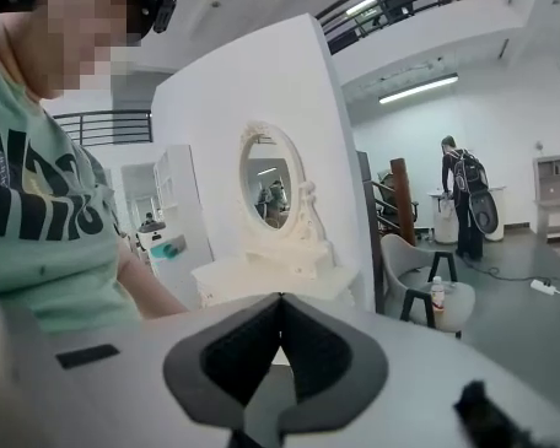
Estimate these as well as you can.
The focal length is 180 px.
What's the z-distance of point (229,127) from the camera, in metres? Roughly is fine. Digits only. 1.27
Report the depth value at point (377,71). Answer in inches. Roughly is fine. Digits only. 66
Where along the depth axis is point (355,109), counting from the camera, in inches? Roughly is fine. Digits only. 116
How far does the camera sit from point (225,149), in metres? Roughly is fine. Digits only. 1.38
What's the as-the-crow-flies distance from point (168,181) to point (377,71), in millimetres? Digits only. 2866
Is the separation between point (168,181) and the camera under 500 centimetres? yes
